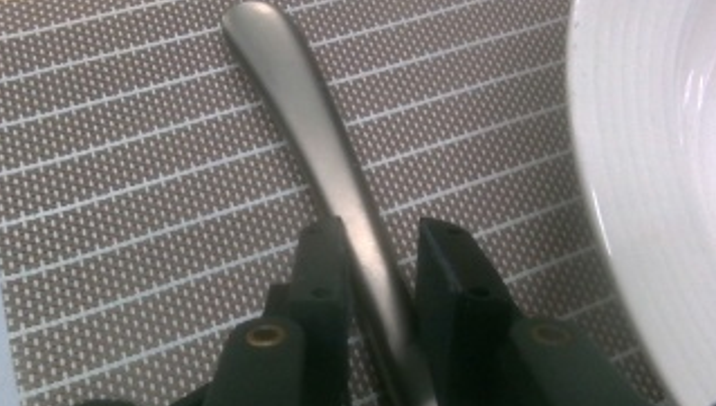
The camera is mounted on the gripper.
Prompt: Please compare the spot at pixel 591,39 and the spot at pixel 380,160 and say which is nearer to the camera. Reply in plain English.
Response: Looking at the spot at pixel 591,39 and the spot at pixel 380,160, what sits nearer the lens is the spot at pixel 591,39.

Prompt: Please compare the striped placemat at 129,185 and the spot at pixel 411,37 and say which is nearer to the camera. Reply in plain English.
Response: Looking at the striped placemat at 129,185 and the spot at pixel 411,37, what sits nearer the lens is the striped placemat at 129,185.

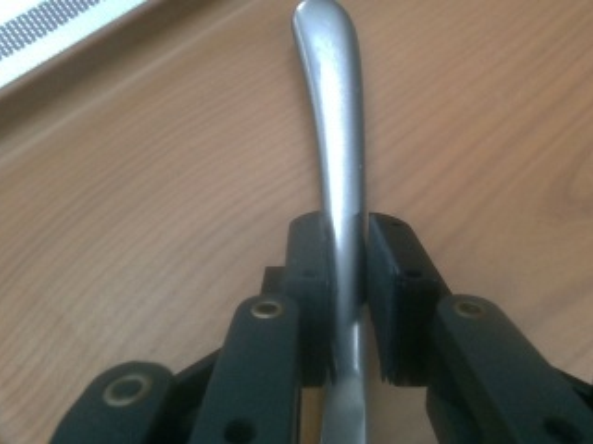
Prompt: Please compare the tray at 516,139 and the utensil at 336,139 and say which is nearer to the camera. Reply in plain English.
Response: Looking at the tray at 516,139 and the utensil at 336,139, what sits nearer the lens is the utensil.

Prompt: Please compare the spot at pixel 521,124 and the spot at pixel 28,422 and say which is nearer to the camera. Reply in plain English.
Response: Looking at the spot at pixel 521,124 and the spot at pixel 28,422, what sits nearer the lens is the spot at pixel 28,422.

